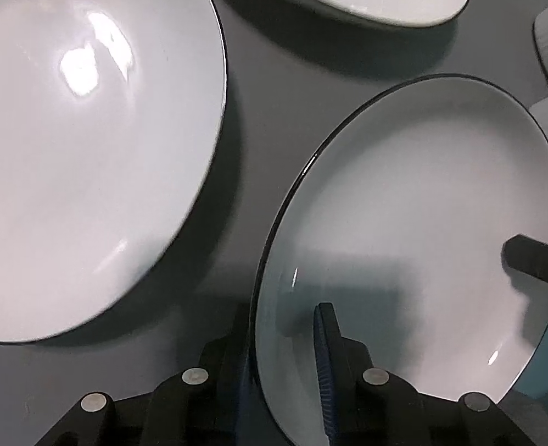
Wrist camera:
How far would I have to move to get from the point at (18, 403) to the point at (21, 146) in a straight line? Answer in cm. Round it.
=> 10 centimetres
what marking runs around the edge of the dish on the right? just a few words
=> a thin dark rim line
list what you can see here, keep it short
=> white dishes, grey surface, black gripper parts with screws
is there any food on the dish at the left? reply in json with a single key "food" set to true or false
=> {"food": false}
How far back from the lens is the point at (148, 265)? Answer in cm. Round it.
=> 11 centimetres
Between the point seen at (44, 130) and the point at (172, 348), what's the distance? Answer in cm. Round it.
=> 9 centimetres
